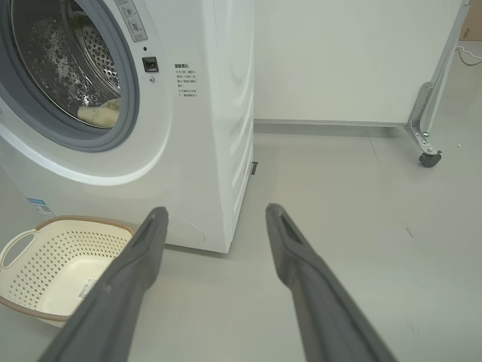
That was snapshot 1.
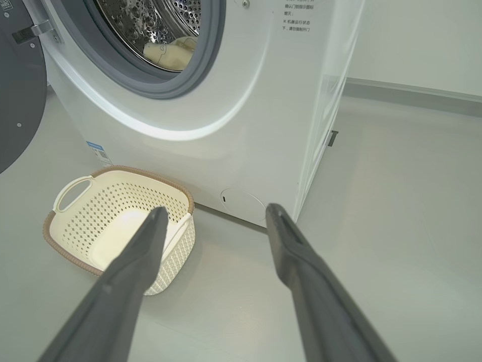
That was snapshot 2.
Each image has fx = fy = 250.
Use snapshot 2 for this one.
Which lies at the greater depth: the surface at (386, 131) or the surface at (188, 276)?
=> The surface at (386, 131)
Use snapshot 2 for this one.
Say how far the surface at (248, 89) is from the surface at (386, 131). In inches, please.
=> 25.4 in
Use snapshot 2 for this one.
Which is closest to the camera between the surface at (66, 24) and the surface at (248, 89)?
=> The surface at (248, 89)
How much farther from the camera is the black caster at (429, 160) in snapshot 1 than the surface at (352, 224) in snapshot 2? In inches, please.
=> 11.3 in
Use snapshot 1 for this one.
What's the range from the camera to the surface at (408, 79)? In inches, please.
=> 35.2 in
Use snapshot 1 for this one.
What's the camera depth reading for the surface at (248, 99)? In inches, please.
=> 26.3 in
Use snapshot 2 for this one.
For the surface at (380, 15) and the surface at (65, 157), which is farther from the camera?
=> The surface at (65, 157)
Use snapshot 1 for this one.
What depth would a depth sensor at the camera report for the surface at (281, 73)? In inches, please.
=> 36.2 in
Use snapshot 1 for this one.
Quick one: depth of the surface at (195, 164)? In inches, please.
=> 17.4 in
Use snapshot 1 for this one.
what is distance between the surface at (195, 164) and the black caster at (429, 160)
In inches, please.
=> 32.9 in
